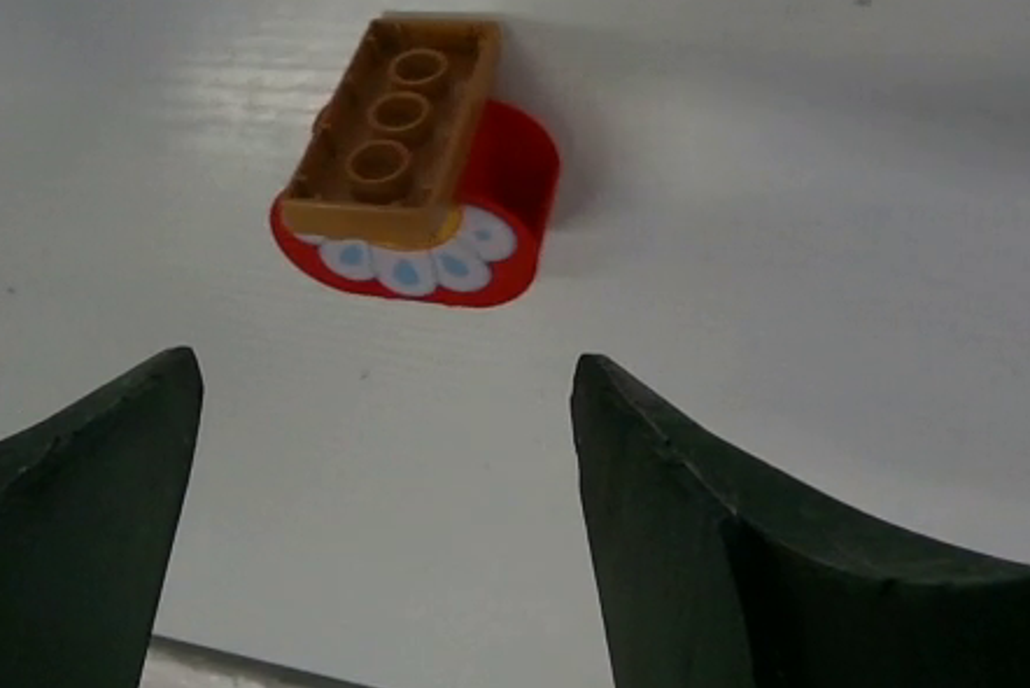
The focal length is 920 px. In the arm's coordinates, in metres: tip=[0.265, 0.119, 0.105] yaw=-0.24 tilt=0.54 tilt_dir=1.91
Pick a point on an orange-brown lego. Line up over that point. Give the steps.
Orange-brown lego: pixel (378, 171)
Spot straight below the gripper: (473, 240)
Offset right in the image ≈ -0.020 m
Offset up in the image ≈ 0.015 m
Image right, in the arm's axes = (cos(yaw), sin(yaw)) = (cos(-0.24), sin(-0.24)) = (0.971, -0.238)
Image up, in the arm's axes = (-sin(yaw), cos(yaw)) = (0.238, 0.971)
Move = offset right × image right + offset up × image up = -0.020 × (0.971, -0.238) + 0.015 × (0.238, 0.971) = (-0.016, 0.019) m
New position = tip + move = (0.265, 0.119) + (-0.016, 0.019) = (0.249, 0.138) m
Length of the move = √((-0.016)² + 0.019²) = 0.025 m
Lined up before the move (within 0.02 m)? 0.025 ≥ 0.02, so no
